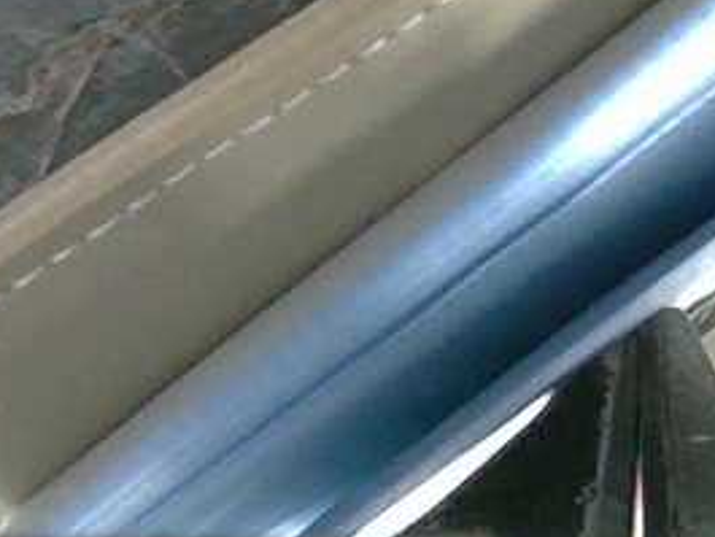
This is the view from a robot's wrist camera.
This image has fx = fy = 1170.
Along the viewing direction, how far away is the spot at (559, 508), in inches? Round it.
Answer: About 3 inches.
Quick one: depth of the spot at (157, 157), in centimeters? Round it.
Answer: About 11 centimeters.
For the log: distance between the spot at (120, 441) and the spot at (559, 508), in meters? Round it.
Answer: About 0.06 meters.
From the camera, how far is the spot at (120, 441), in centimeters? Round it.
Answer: About 13 centimeters.
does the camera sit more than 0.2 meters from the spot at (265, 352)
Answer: No.
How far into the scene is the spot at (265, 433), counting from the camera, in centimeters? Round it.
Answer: About 13 centimeters.
